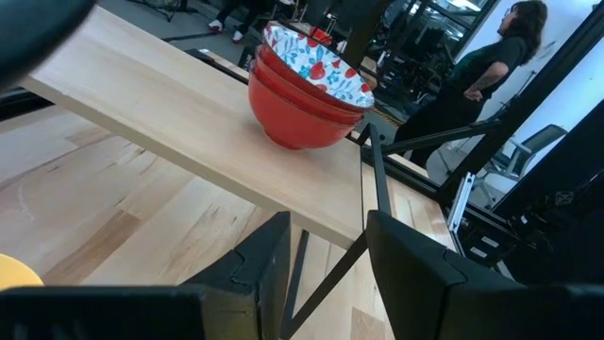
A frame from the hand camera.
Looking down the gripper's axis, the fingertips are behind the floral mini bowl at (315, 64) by 23.2 cm.
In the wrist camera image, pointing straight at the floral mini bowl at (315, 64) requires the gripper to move up.
